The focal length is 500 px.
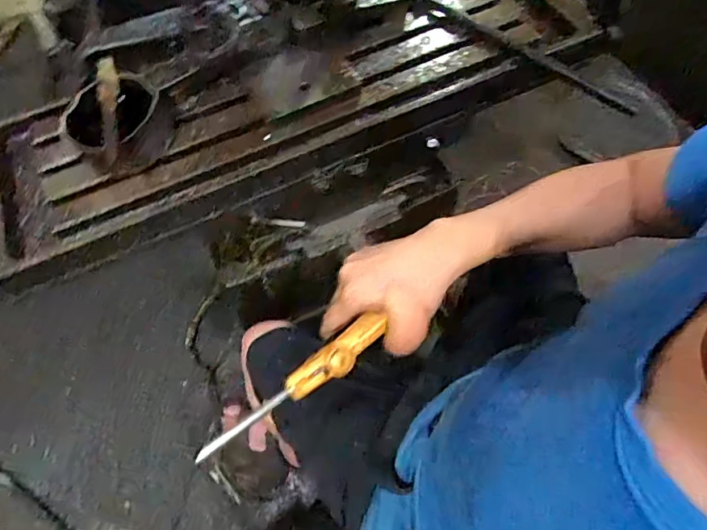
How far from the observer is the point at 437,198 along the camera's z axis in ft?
2.640

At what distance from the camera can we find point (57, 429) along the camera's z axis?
1291mm

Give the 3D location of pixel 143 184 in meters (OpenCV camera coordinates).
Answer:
(-0.245, -0.094, 0.574)

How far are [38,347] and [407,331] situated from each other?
1275mm

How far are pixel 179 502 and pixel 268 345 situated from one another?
0.729m

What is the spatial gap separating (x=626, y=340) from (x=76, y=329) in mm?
1383

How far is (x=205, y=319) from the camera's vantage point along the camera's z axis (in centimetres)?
140.5

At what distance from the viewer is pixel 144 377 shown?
1.390 meters

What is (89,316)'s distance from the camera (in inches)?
52.48

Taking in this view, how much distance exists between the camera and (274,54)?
2.049 feet

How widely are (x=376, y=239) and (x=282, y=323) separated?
0.617ft

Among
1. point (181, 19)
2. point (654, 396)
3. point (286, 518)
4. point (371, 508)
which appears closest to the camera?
point (654, 396)

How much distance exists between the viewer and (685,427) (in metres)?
0.205

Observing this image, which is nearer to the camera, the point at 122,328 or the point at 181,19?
the point at 181,19

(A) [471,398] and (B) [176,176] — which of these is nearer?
(A) [471,398]

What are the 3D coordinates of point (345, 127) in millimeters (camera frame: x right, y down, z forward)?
(-11, -169, 608)

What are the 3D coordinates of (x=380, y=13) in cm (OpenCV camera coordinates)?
(3.7, -34.4, 67.0)

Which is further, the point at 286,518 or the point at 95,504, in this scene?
the point at 95,504

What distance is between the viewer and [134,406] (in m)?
1.380

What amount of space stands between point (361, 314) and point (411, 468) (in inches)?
8.77

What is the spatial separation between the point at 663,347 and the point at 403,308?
180 millimetres

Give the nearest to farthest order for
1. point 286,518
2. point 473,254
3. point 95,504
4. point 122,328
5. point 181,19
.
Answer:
point 473,254 → point 181,19 → point 286,518 → point 95,504 → point 122,328

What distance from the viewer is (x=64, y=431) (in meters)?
1.292
